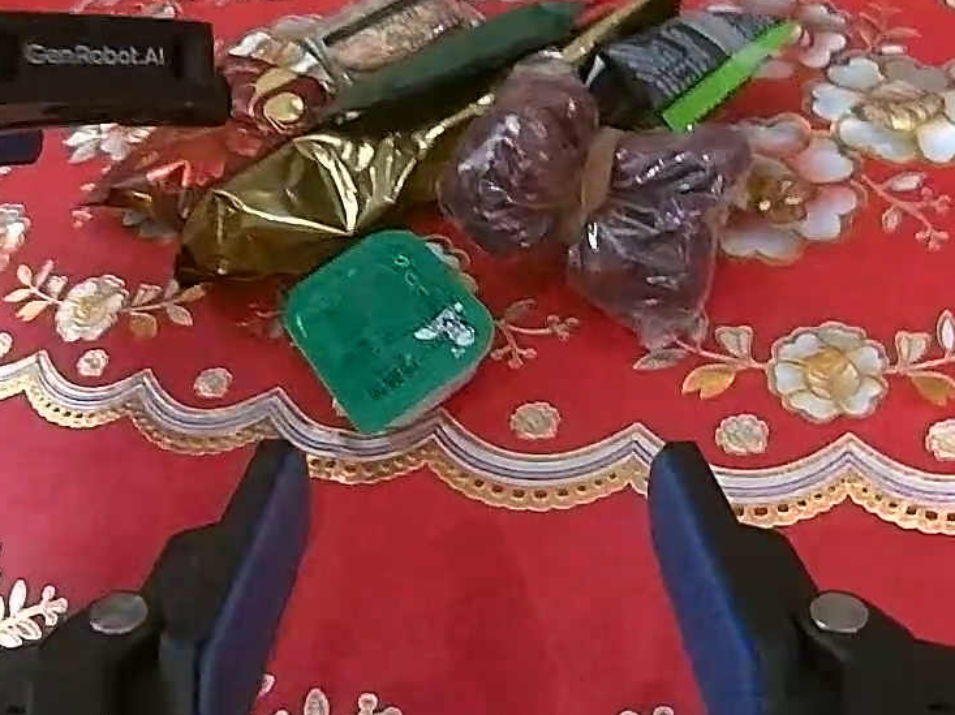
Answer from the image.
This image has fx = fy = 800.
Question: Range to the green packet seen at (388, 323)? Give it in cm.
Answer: ~20.1 centimeters

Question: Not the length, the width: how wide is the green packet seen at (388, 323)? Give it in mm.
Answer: ~44 millimeters

